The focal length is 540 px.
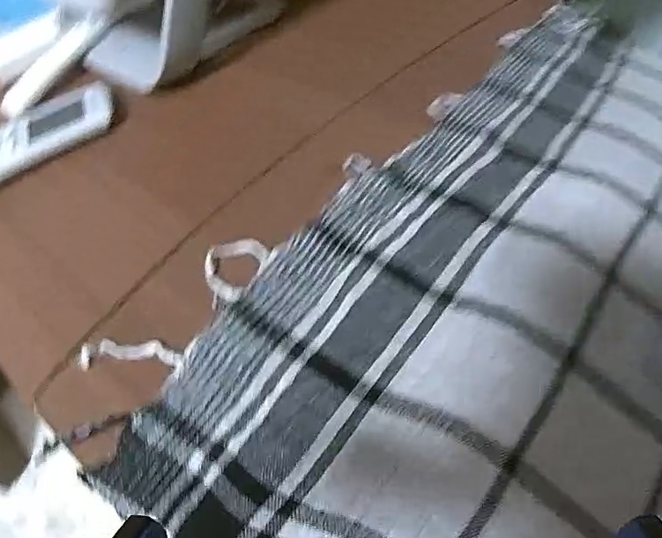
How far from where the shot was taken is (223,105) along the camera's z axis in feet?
1.10

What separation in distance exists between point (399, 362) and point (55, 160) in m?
0.26

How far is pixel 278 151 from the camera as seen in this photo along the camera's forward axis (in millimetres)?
302

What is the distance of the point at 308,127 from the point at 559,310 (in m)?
0.18

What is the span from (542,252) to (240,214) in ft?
0.49

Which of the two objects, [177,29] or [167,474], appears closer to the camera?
[167,474]

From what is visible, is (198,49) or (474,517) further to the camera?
(198,49)

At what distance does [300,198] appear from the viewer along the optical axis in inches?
10.94

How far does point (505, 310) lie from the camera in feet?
0.74

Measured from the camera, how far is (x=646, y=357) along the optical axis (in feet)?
0.68

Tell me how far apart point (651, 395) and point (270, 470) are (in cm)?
16.1

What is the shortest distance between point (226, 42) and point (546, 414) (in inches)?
12.97

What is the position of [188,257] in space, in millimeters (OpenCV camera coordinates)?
(-70, -7, 261)

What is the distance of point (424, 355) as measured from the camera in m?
0.21

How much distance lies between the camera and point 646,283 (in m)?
0.23

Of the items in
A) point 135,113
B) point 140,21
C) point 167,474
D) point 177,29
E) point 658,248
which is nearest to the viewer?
point 167,474

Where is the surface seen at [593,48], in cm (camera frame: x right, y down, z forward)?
(19.1, -17.8, 35.6)

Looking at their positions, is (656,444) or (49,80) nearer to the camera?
(656,444)

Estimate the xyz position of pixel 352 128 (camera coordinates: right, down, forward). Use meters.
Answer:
(0.011, -0.082, 0.310)

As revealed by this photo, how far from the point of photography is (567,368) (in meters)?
0.21

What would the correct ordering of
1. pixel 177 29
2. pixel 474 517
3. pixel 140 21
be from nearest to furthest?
pixel 474 517
pixel 177 29
pixel 140 21

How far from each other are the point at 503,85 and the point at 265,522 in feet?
0.94

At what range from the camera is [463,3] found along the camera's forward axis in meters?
0.41
